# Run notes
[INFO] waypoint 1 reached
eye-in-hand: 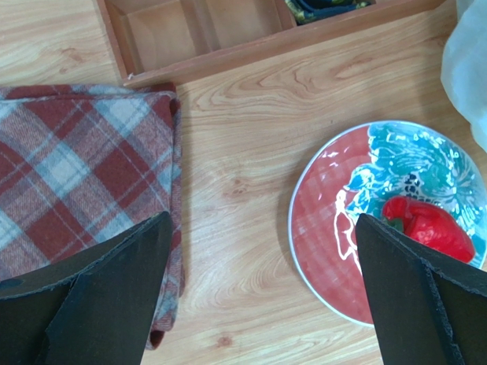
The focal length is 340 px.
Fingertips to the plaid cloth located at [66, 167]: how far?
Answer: 0.273 m
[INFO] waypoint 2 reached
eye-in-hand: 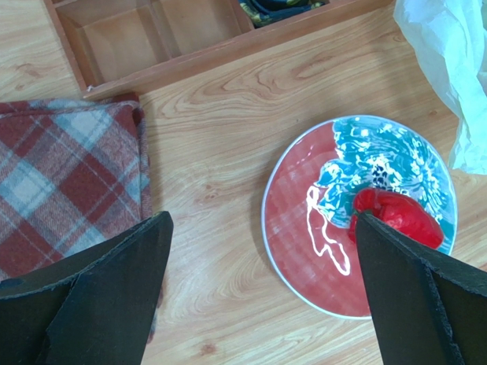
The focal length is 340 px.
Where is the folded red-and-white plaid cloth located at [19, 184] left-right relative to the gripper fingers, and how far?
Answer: left by 0.237 m
